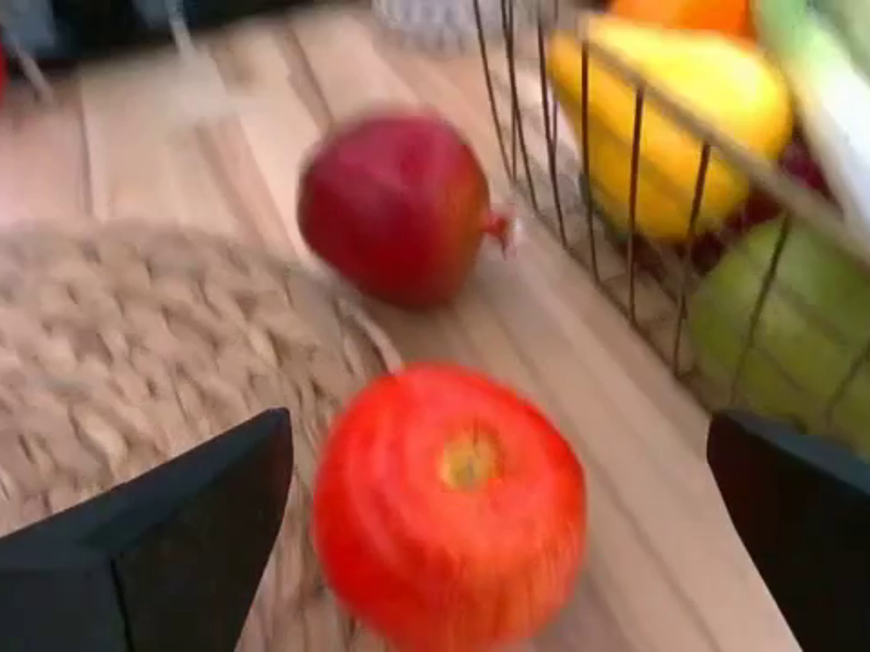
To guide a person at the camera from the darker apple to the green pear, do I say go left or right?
right

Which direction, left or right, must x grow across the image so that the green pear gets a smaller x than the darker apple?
left

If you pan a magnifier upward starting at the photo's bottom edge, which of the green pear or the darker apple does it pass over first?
the green pear

